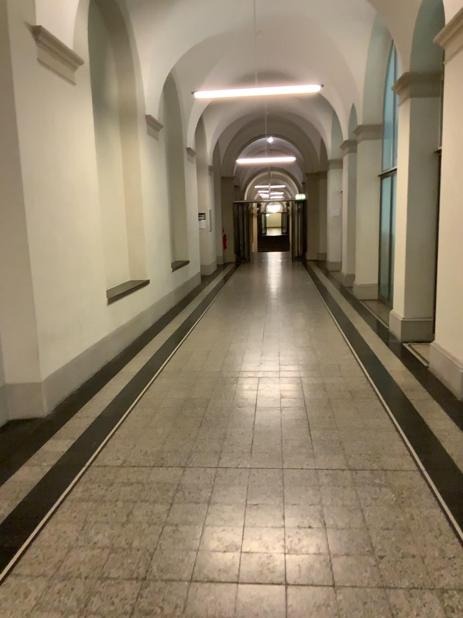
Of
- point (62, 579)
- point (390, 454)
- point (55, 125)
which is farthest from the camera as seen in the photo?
point (55, 125)

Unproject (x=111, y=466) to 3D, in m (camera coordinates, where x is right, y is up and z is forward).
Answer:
(-0.75, -1.03, 3.20)

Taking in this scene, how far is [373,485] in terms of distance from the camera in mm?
2881

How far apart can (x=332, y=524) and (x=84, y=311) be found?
10.4 ft

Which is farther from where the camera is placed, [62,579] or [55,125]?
[55,125]

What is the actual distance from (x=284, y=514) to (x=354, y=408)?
5.26ft

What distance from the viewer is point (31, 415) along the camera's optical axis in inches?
162

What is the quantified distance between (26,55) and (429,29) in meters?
3.39

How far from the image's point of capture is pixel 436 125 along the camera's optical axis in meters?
4.70

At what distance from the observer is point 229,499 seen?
2.77 m

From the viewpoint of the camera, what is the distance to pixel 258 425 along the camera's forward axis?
3.78m

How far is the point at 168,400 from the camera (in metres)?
4.31

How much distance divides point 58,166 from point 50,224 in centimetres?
54

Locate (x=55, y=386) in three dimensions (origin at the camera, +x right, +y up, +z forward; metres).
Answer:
(-1.50, -0.72, 4.36)

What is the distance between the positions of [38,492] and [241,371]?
2.45 m

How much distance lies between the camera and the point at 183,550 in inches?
92.6

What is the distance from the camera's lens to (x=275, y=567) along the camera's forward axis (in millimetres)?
2227

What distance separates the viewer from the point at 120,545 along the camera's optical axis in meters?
2.40

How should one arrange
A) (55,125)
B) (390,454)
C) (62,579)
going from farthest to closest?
(55,125) → (390,454) → (62,579)

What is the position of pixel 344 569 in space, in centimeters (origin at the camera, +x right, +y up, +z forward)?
(50, -116, 220)

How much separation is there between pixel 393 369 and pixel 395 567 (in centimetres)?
289
